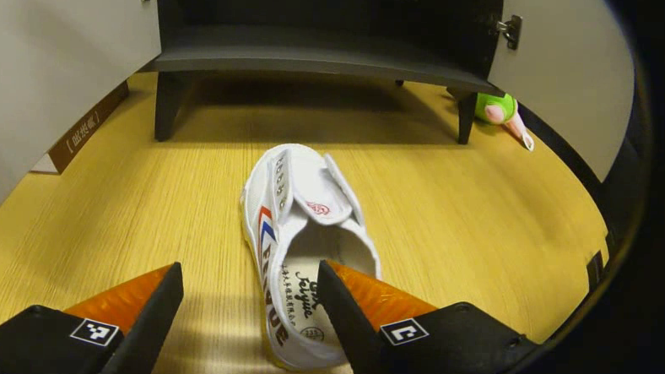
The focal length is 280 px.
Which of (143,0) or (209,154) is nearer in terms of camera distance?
(143,0)

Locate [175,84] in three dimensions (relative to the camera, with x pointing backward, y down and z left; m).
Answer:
(-0.246, -0.134, 0.175)

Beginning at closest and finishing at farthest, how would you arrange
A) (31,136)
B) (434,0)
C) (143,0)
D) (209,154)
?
(31,136)
(143,0)
(209,154)
(434,0)

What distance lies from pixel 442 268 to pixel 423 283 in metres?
0.028

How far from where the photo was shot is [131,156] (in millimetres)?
247

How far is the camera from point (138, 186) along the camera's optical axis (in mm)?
221

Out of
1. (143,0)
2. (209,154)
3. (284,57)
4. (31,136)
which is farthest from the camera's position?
(209,154)

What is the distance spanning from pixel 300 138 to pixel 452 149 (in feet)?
0.775

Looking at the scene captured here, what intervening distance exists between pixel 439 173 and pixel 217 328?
0.311 m

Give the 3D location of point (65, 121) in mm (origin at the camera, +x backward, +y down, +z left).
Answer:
(-85, -35, 140)

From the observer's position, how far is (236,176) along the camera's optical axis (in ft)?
0.876

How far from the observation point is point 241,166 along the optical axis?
0.278 m

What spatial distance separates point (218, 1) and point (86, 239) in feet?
1.534

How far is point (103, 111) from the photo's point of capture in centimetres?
27.7

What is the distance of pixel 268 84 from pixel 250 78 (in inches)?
1.83

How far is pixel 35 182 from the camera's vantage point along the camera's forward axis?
0.168 m

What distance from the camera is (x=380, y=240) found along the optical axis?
244 mm

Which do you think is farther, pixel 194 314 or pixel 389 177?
pixel 389 177

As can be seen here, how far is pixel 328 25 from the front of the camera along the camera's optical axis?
0.423 metres

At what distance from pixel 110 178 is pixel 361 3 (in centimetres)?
53.1

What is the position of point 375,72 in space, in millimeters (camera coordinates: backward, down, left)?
(-270, -139, -55)

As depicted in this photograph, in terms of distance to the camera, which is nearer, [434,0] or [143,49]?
[143,49]

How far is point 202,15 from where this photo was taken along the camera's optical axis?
0.342 m
